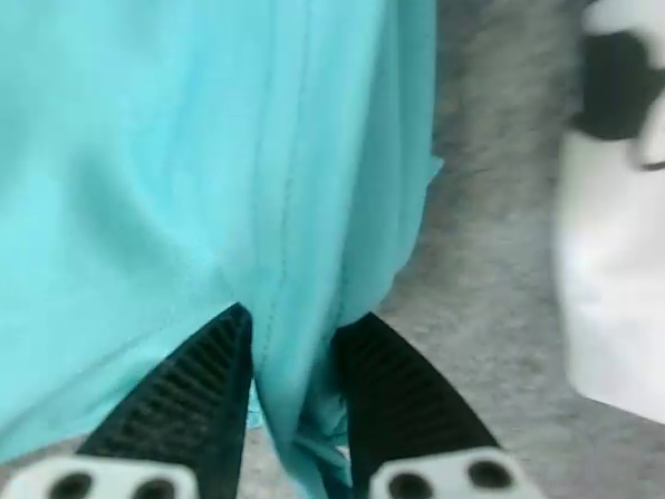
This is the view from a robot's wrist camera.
Input: Depth check: is the white cloth at pixel (625, 304) in front of pixel (475, 390) from the camera's point of view? (yes/no)
Output: yes
Input: Depth check: is pixel (433, 482) in front of pixel (455, 190) from the camera's point of view? (yes/no)
Output: yes
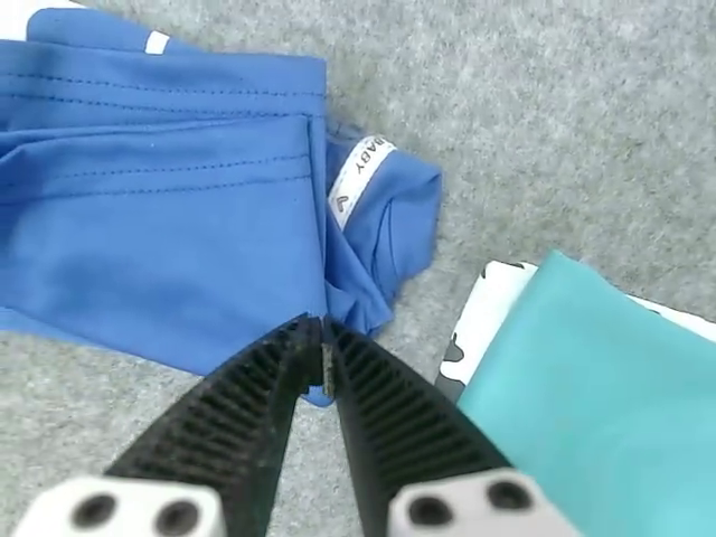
Input: Depth check: is pixel (407, 290) in front of the blue shirt at pixel (167, 246) from the camera's point of view? (yes/no)
Output: no
Input: Depth check: is pixel (697, 223) in front of pixel (380, 493) from the camera's point of view? (yes/no)
Output: no
